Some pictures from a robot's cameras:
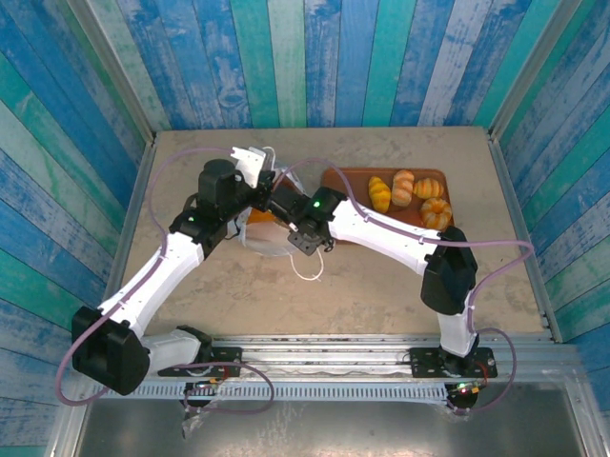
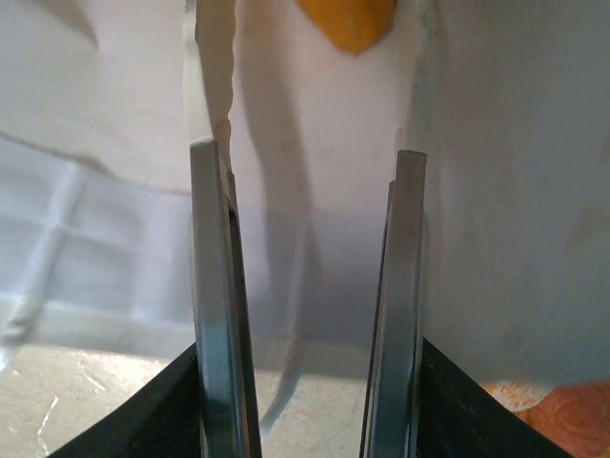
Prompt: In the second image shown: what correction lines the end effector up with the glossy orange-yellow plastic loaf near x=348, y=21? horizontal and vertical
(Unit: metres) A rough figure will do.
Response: Right by 0.02 m and up by 0.08 m.

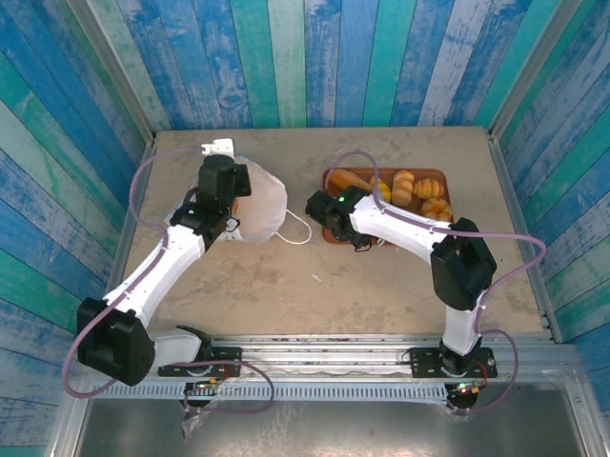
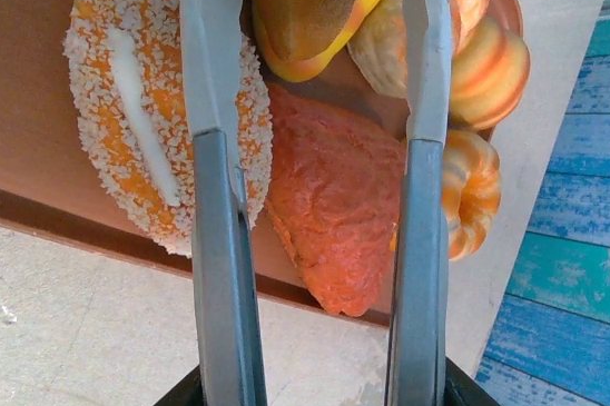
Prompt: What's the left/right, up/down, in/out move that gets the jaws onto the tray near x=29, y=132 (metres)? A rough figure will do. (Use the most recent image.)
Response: Left by 0.10 m, up by 0.03 m and forward by 0.07 m.

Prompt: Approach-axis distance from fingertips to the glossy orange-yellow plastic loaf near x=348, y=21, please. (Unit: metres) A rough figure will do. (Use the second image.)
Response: Around 0.16 m.

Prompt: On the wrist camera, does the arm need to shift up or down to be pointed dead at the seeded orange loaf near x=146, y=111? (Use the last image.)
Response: Up.

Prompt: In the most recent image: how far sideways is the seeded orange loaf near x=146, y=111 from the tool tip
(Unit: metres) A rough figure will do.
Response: Left by 0.05 m.

